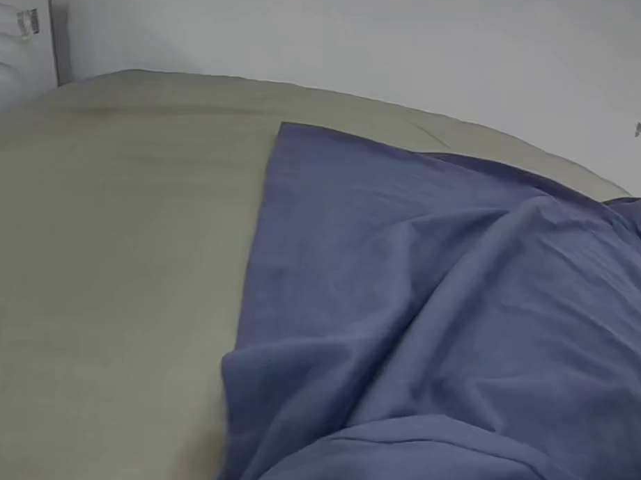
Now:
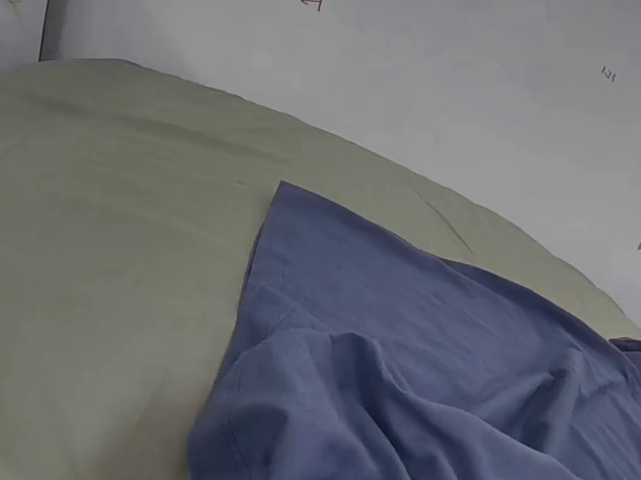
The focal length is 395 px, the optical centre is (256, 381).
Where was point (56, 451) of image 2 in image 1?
[167, 248]
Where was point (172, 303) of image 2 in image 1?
[221, 187]
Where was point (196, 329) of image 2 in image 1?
[239, 195]
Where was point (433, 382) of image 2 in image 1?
[403, 205]
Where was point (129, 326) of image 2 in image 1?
[197, 199]
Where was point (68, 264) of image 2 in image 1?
[149, 181]
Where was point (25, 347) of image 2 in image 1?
[136, 216]
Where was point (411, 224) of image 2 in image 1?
[393, 135]
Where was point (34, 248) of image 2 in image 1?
[123, 178]
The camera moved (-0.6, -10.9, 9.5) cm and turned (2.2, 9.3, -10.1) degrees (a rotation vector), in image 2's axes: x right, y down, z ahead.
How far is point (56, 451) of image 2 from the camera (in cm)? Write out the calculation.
In image 1: (167, 248)
Lens distortion: too large to triangulate
Estimated depth ≈ 12.6 cm
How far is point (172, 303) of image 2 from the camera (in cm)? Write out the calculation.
In image 1: (221, 187)
Lens distortion: too large to triangulate
Estimated depth ≈ 18.9 cm
